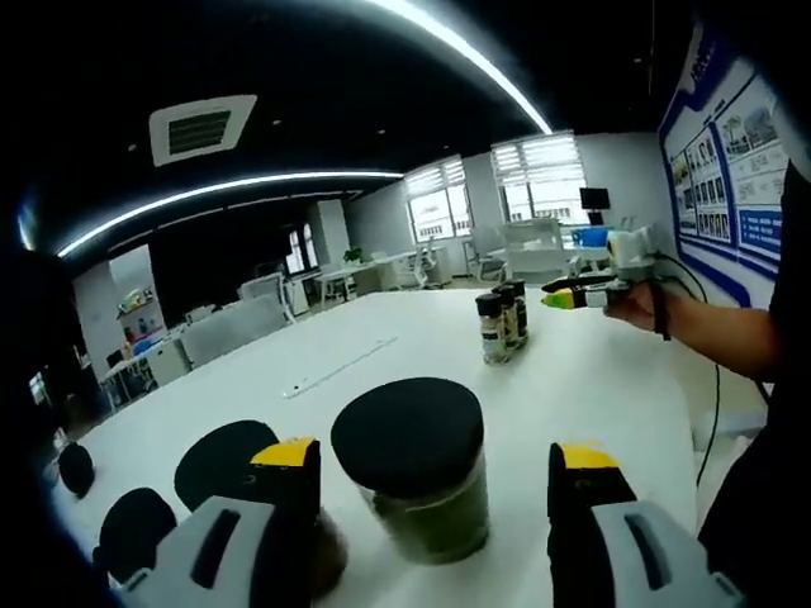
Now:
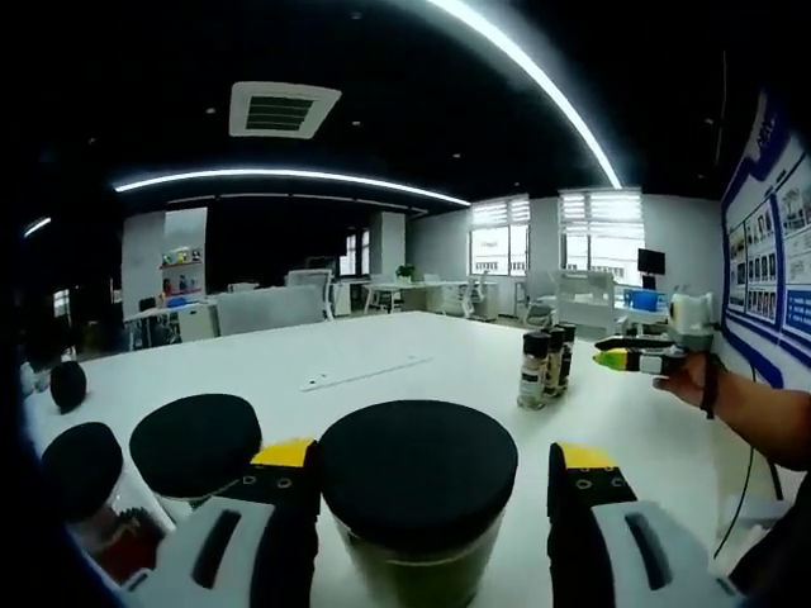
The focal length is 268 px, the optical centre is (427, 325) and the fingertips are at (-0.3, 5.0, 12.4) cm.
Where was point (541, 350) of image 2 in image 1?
[495, 310]
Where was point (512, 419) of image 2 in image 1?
[481, 378]
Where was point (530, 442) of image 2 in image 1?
[502, 395]
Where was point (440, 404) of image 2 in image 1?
[414, 381]
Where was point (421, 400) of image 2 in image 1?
[397, 381]
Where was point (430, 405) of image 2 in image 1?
[405, 384]
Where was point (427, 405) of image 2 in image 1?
[403, 384]
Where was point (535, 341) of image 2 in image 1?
[487, 303]
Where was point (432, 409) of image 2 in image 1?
[408, 387]
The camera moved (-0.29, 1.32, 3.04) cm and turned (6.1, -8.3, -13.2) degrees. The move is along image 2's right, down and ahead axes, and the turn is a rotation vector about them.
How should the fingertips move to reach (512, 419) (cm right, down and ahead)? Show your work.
Same point in image 1: (481, 378)
Lens distortion: small
Without the rotation = (481, 378) rotated by (-6.1, 8.3, 13.2) degrees = (507, 427)
Disparity in y = 427 - 419 = 8 px, too small to triangulate
Estimated depth ≈ 33.4 cm
Right of the camera ≈ 11.5 cm
Down from the camera ≈ 12.9 cm
From the fingertips = (right, down, depth) - fingertips = (11.5, 12.9, 33.4) - (-0.3, 5.0, 12.4) = (11.8, 7.9, 21.0) cm
Between the fingers? no
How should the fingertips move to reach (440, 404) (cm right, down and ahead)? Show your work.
Same point in image 1: (414, 381)
Lens distortion: small
Without the rotation = (414, 381) rotated by (-6.1, 8.3, 13.2) degrees = (437, 411)
Disparity in y = 411 - 404 = 7 px, too small to triangulate
Estimated depth ≈ 13.7 cm
Right of the camera ≈ 0.7 cm
Down from the camera ≈ 4.2 cm
From the fingertips = (right, down, depth) - fingertips = (0.7, 4.2, 13.7) - (-0.3, 5.0, 12.4) = (1.0, -0.8, 1.3) cm
Between the fingers? maybe
